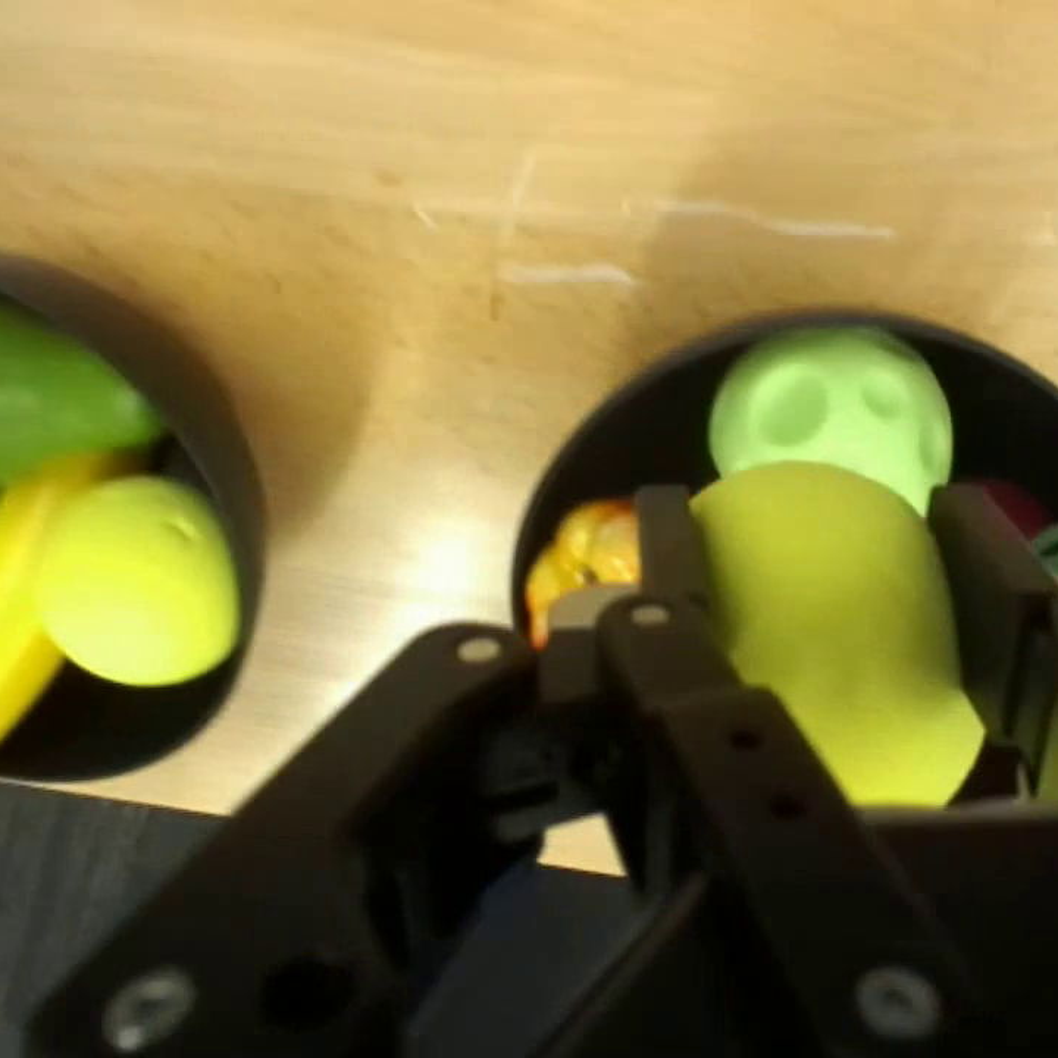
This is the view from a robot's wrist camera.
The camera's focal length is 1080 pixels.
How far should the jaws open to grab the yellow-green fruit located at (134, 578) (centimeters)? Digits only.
5.3
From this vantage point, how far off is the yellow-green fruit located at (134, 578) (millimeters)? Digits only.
296
